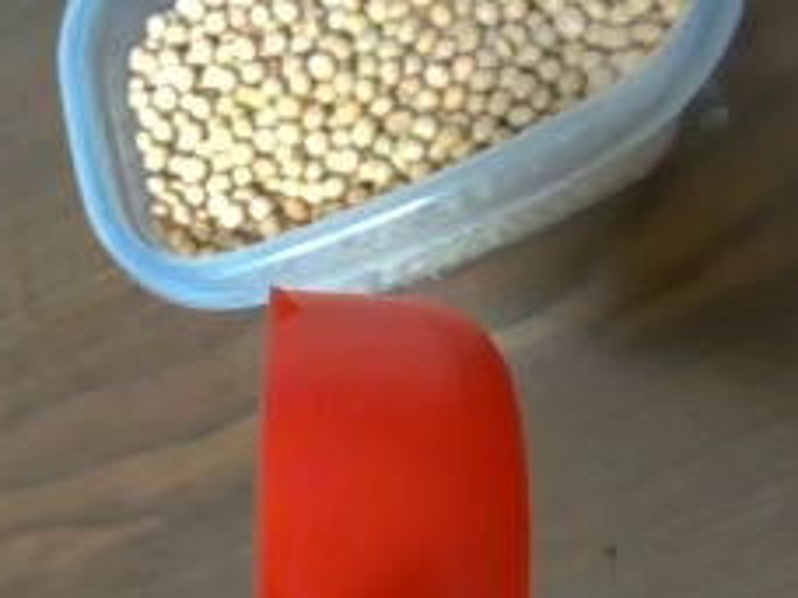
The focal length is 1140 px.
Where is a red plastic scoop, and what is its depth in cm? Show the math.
Location: (397, 526)
Edges: (261, 552), (527, 558)
Size in the image = √((527 − 261)² + (558 − 552)²) = 266 px
Actual size ≈ 2.8 cm
Distance from the camera = focal length × actual size / size in the image = 1140 × 2.8 / 266 = 12.0 cm
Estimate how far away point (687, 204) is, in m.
0.293
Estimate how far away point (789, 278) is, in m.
0.279
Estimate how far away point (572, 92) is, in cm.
26.0
